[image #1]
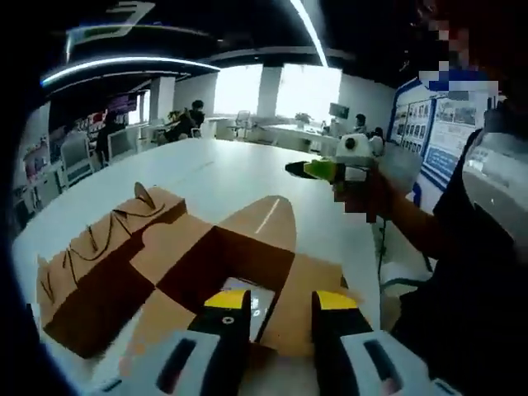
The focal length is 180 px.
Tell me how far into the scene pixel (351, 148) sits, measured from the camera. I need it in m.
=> 0.28
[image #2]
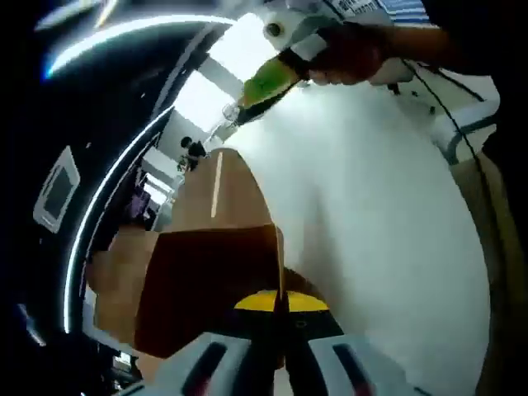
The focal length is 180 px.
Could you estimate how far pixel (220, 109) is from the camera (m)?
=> 4.01
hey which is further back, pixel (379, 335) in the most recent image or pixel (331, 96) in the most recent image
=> pixel (331, 96) in the most recent image
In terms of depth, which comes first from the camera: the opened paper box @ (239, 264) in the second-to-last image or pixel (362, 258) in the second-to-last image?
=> opened paper box @ (239, 264) in the second-to-last image
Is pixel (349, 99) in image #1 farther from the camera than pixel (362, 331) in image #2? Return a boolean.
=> True
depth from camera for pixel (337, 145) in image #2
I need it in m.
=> 0.22
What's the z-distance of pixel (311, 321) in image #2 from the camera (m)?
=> 0.07
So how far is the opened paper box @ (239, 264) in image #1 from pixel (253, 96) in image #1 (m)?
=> 4.93
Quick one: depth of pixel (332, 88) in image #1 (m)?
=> 3.34
